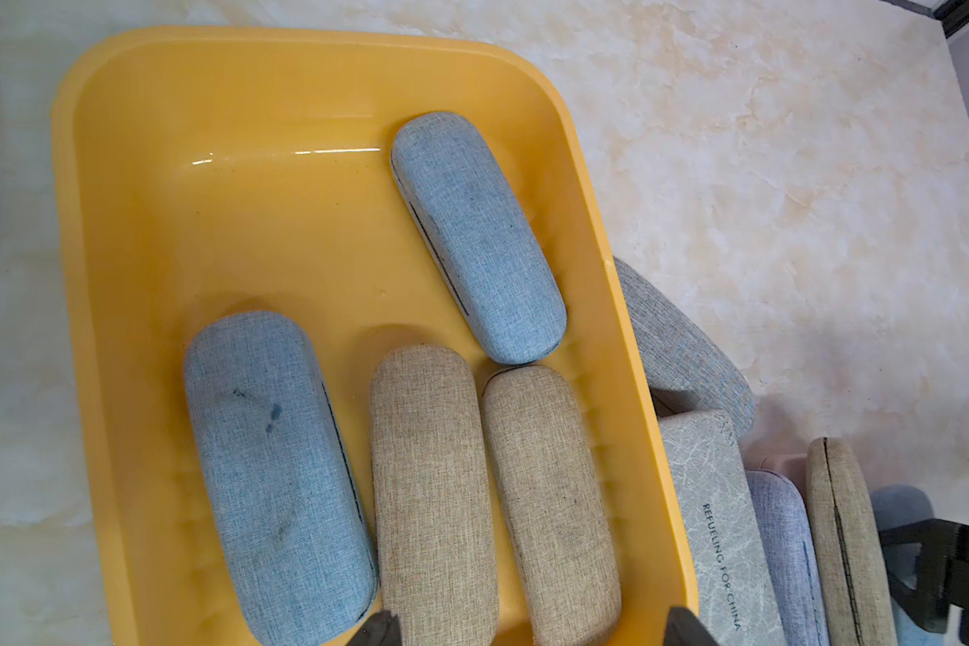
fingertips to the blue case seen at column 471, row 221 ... 22.7 cm
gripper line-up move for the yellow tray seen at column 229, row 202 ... left by 17.1 cm, then up by 5.6 cm
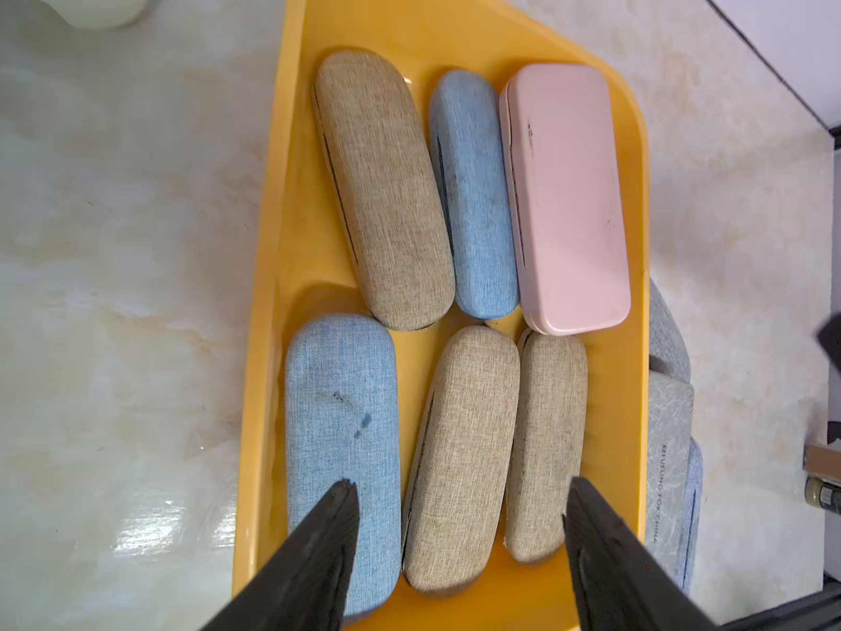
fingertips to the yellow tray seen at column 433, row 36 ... 24.1 cm
